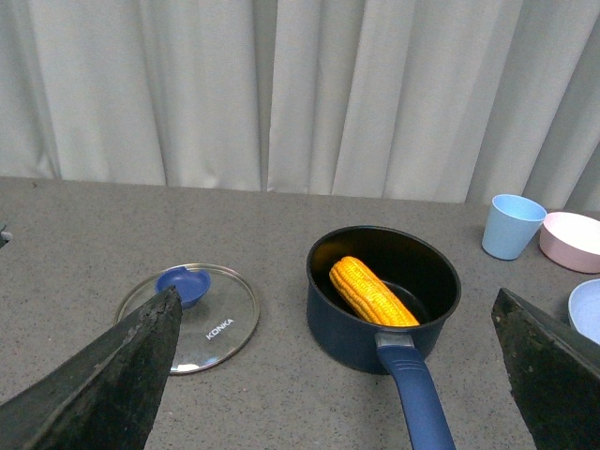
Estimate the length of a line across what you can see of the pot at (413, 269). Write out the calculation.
True span ~ 13.2 cm
Edges: (314, 337), (437, 337)
Span in the image = 437 - 314 = 123 px
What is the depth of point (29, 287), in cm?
48.2
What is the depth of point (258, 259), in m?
0.56
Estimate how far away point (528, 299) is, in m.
0.52
